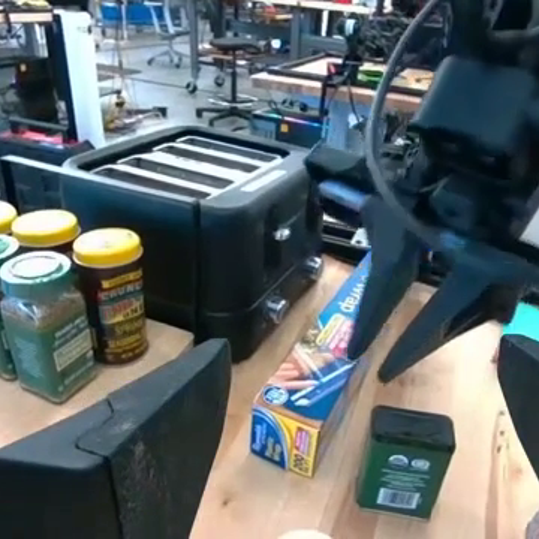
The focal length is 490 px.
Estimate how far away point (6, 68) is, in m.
3.393
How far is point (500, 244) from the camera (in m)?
0.228
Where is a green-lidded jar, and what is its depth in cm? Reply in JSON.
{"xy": [44, 301], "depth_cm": 33.3}
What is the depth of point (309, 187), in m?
0.548
